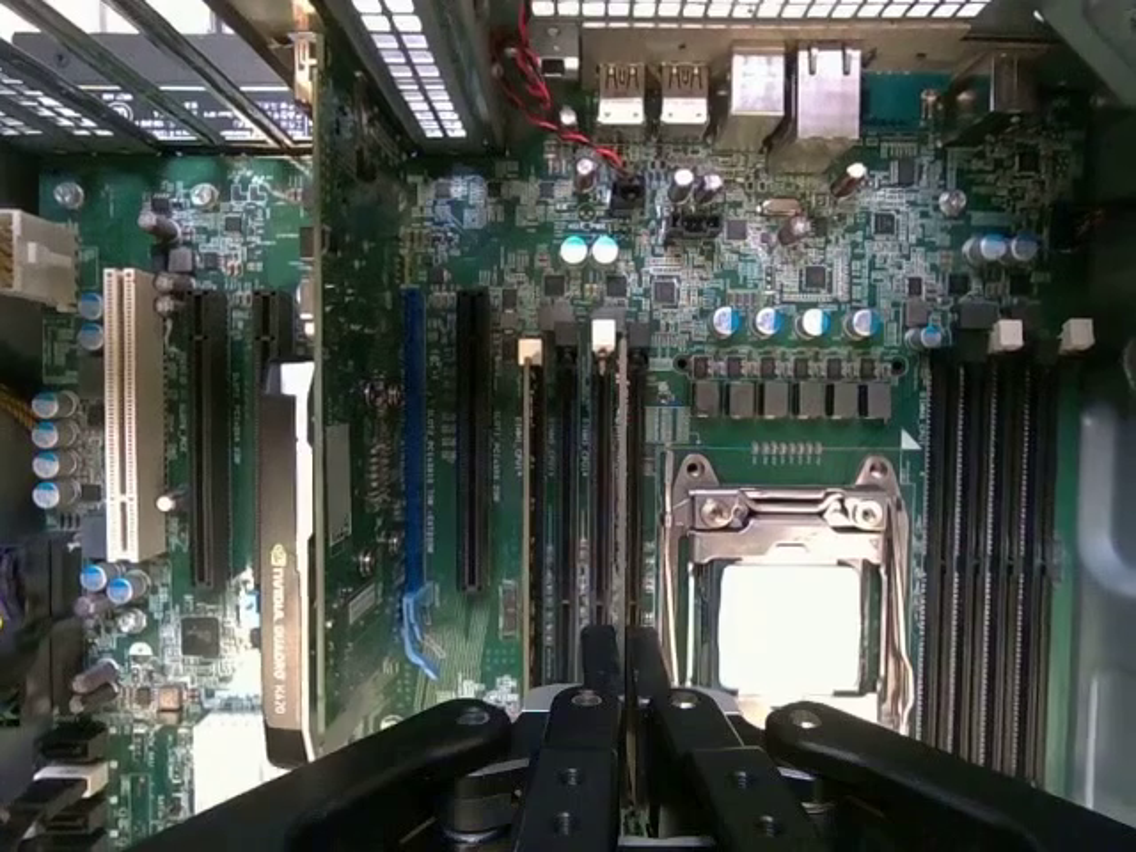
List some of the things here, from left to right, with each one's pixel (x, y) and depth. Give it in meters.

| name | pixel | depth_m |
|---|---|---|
| red wire | [528, 63] | 0.184 |
| green motherboard | [773, 309] | 0.204 |

